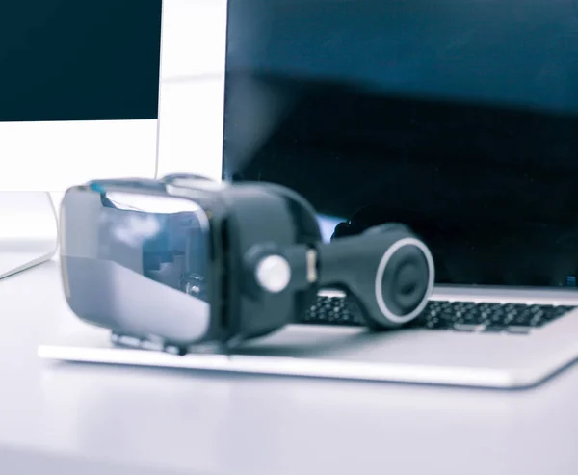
> Seen from the camera, which is farther off, the laptop keyboard at x=448, y=315 or the virtual reality headset at x=224, y=262?
A: the virtual reality headset B: the laptop keyboard
B
> Compute the real length of the virtual reality headset at x=224, y=262.
A: 45 cm B: 25 cm
B
> If I drew a straight line from the virtual reality headset at x=224, y=262 to the laptop keyboard at x=448, y=315, how long would it be?
A: 16 cm B: 23 cm
B
